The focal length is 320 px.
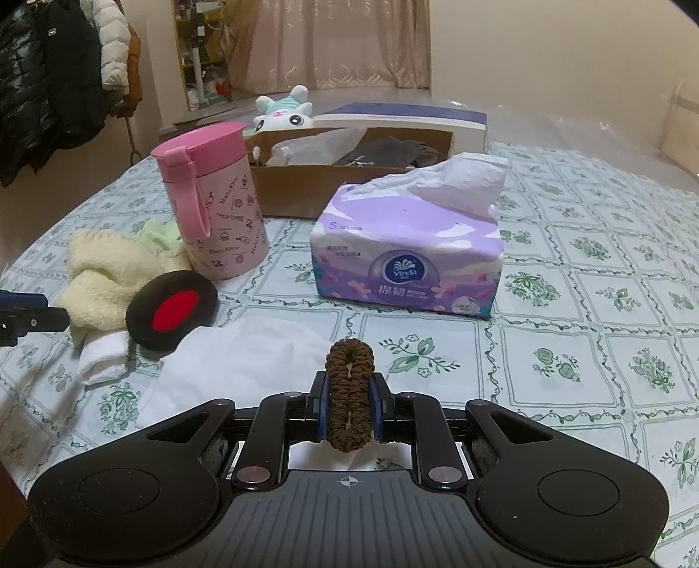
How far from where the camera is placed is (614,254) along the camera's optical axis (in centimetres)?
28.2

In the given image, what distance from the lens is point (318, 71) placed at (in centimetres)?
176.3

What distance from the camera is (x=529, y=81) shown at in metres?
0.982

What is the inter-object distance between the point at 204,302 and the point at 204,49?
205.3cm

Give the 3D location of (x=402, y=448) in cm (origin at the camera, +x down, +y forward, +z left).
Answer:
(7.9, 16.2, -2.9)

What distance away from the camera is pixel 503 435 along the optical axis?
0.068 metres

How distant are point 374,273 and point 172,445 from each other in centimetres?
18.6

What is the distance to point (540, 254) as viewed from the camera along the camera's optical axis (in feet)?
0.947

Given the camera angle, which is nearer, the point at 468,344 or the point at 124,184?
the point at 468,344

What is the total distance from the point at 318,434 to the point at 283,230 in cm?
30.4

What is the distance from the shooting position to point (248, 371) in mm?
191

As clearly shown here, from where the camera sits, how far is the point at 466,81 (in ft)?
3.516

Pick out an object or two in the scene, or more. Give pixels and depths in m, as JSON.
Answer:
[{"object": "brown scrunchie", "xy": [350, 393], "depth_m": 0.133}, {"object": "open cardboard box", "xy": [302, 192], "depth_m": 0.346}, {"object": "purple tissue pack", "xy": [406, 258], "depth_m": 0.215}, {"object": "table", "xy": [590, 280], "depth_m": 0.254}, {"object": "navy-and-white flat box", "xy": [437, 120], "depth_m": 0.520}, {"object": "white folded cloth", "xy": [245, 363], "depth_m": 0.195}]

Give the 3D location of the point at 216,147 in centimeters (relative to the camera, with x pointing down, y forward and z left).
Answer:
(-12.5, 22.8, 10.8)

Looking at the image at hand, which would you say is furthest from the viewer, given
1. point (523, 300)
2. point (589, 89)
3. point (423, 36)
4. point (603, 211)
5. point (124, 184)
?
point (423, 36)

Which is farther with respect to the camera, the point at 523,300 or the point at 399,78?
the point at 399,78

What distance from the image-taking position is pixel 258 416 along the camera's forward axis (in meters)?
0.081

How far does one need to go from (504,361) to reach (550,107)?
1.427m
